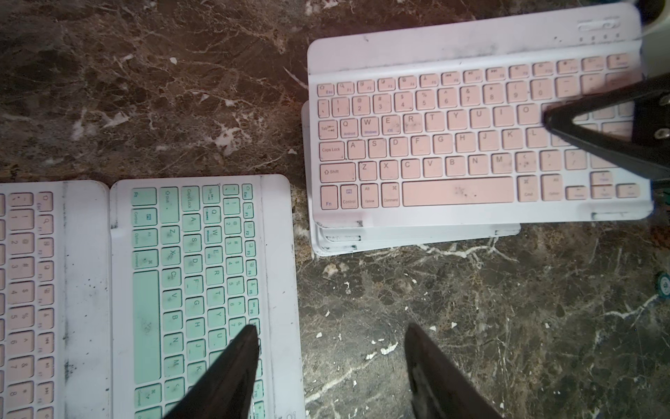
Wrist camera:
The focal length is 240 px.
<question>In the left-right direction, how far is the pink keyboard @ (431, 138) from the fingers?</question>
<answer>I'd say 7.8cm to the right.</answer>
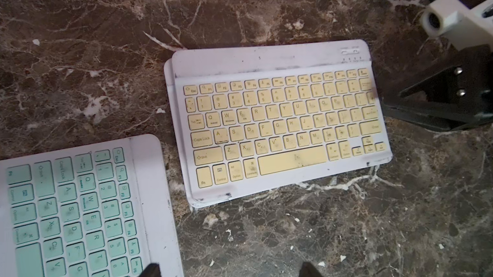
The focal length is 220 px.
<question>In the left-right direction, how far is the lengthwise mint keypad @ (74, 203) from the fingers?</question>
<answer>I'd say 14.2cm to the left.</answer>
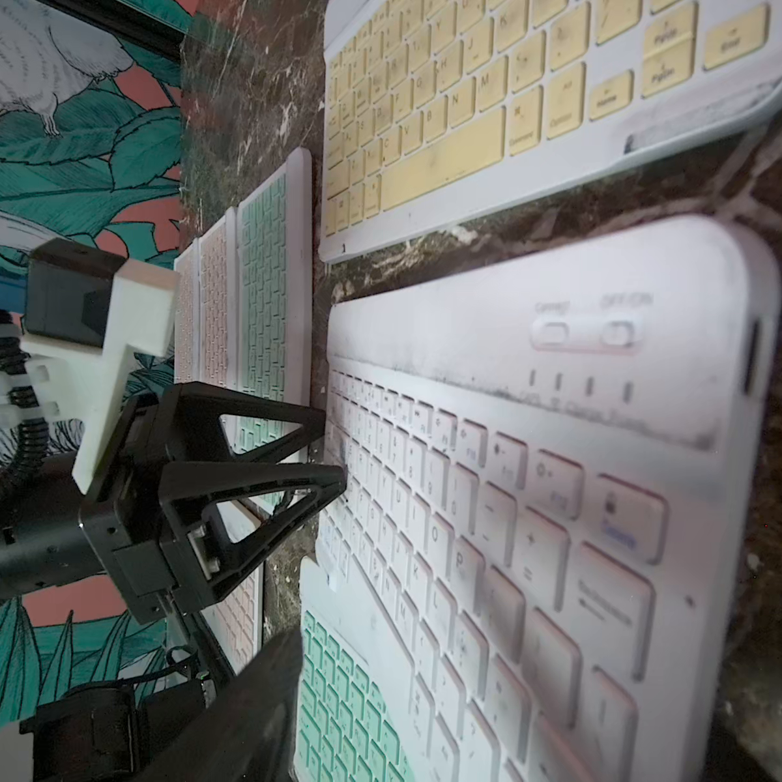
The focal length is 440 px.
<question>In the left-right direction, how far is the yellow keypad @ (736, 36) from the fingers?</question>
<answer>I'd say 6.9cm to the right.</answer>
